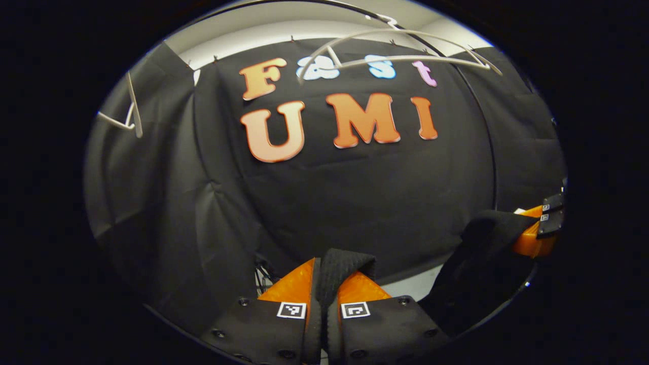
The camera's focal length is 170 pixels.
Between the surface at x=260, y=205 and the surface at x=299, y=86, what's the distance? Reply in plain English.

Approximately 73.0 centimetres.

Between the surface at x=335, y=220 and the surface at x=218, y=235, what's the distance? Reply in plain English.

Approximately 61.7 centimetres.

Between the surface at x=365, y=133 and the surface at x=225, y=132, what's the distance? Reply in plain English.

Approximately 73.3 centimetres.

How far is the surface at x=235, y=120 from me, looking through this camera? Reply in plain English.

Close to 70.0 centimetres.

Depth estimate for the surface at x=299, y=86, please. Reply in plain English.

Depth: 65.7 centimetres.

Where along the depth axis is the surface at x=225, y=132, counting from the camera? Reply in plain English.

Looks like 72.1 centimetres.

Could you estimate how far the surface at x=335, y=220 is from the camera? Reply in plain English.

The camera is 82.7 centimetres from the surface at x=335, y=220.

